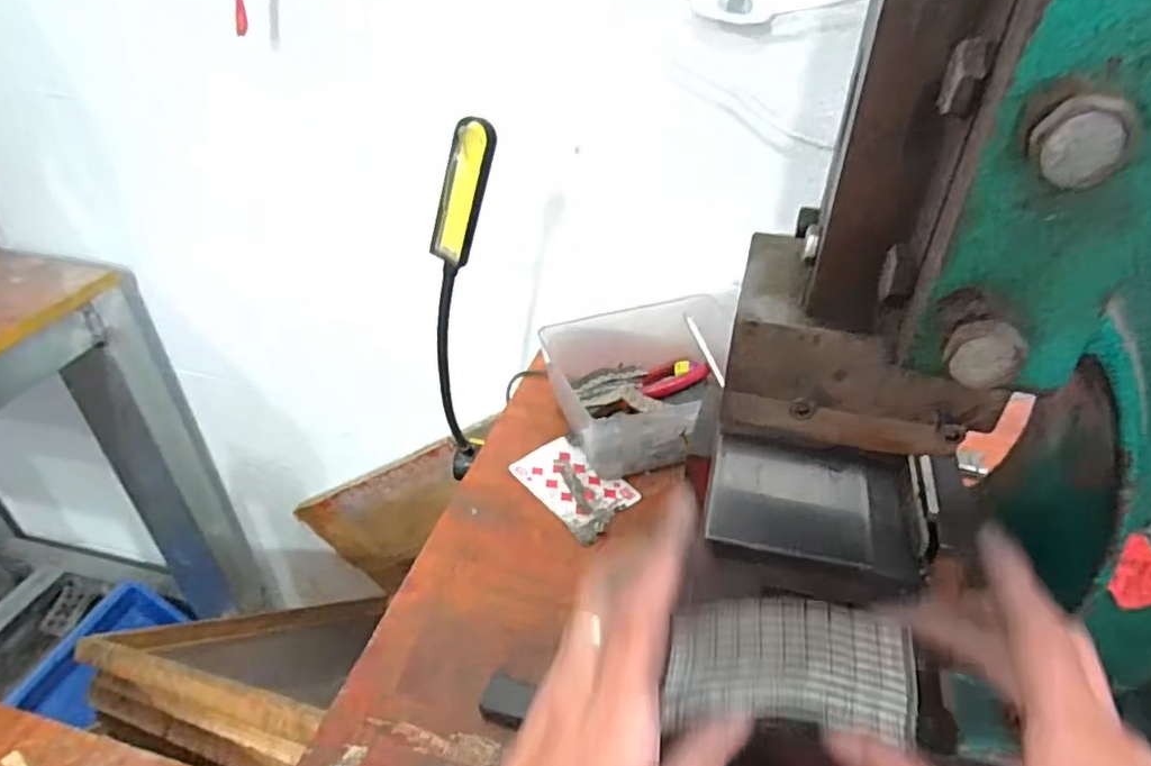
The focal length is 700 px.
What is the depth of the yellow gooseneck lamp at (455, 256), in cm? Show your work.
Opposite edges: (480, 117), (455, 478)
True span ≈ 24.2 cm
Apparent span = √((480 - 455)² + (478 - 117)²) = 362 px
Depth = focal length · true span / apparent span = 700 · 24.2 / 362 = 46.8 cm
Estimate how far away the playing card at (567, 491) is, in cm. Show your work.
Opposite edges: (529, 453), (606, 530)
True span ≈ 7.8 cm
Apparent span = √((606 - 529)² + (530 - 453)²) = 109 px
Depth = focal length · true span / apparent span = 700 · 7.8 / 109 = 50.1 cm
